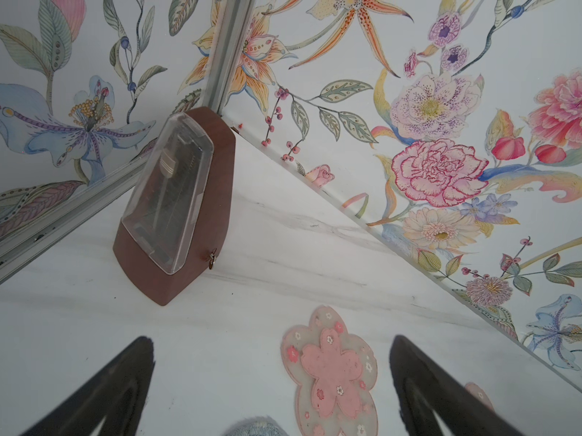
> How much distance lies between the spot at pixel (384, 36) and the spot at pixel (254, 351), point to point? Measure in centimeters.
Approximately 46.5 cm
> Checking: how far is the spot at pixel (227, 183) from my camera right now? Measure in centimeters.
Approximately 21.8 cm
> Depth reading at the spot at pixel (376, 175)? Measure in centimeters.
Approximately 52.3 cm
